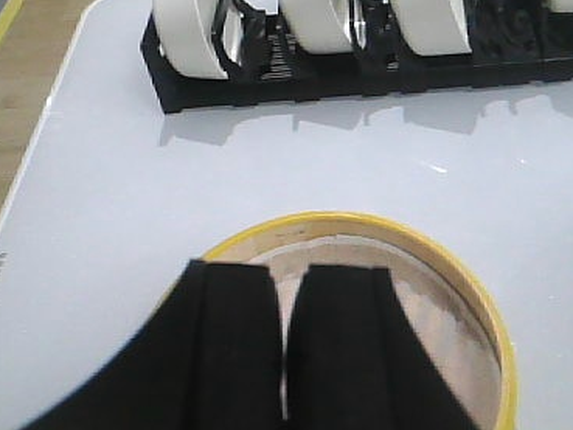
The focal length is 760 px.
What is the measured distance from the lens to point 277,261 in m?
0.527

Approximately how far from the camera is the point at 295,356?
0.097 metres

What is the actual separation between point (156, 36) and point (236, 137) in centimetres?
11.3

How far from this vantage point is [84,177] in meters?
0.662

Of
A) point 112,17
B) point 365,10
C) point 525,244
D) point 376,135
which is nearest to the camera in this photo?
point 525,244

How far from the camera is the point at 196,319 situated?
0.099m

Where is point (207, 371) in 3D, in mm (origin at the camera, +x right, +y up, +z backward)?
(-9, -18, -90)

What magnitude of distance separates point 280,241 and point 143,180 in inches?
7.05

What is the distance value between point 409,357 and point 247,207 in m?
0.519

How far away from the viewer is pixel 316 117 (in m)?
0.663

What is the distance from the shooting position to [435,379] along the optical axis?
91mm

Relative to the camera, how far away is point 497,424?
1.322ft

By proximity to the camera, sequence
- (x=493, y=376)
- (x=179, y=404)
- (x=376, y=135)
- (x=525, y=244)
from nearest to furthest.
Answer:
(x=179, y=404)
(x=493, y=376)
(x=525, y=244)
(x=376, y=135)

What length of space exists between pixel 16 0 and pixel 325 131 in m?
2.014

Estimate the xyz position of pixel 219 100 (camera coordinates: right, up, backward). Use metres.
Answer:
(-0.061, 0.105, -0.686)

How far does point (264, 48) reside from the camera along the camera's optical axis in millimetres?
704

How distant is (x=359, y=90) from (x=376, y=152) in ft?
0.237

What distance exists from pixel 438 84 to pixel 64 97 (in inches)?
14.18

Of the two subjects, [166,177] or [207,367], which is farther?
[166,177]

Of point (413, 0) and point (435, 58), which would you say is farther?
point (435, 58)

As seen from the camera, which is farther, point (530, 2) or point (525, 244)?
point (530, 2)

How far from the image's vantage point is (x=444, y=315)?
0.486m

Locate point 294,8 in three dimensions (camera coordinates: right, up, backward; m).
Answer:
(0.006, 0.172, -0.624)
